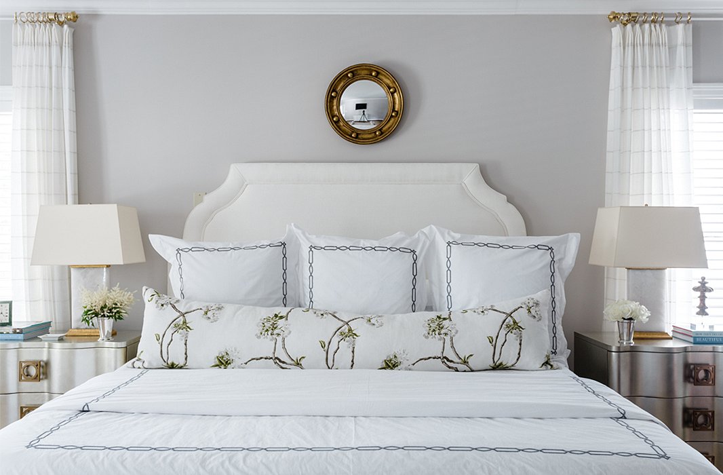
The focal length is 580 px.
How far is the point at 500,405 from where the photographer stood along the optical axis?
1710 millimetres

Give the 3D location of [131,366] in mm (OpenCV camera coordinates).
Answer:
(-933, 525, 2336)

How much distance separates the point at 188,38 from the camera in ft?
10.4

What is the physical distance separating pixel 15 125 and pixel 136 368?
170 cm

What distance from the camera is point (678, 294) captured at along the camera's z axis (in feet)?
10.1

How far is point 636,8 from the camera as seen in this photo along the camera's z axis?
314 cm

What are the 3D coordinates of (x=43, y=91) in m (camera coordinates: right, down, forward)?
(-1.72, -0.79, 3.12)

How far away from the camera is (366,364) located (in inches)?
85.6

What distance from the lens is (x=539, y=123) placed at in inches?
125

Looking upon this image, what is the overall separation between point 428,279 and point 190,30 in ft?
6.22

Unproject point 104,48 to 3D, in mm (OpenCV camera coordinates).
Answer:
(-1428, -1048, 3189)

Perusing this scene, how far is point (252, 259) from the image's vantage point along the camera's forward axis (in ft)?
8.66

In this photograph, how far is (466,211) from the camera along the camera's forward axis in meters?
3.08

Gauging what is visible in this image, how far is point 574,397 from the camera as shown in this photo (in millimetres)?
1830

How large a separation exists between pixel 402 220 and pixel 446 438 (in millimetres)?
1686

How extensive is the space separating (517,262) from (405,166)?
2.81 ft

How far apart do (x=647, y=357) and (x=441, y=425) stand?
1505 mm

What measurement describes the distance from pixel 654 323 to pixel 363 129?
5.88 ft
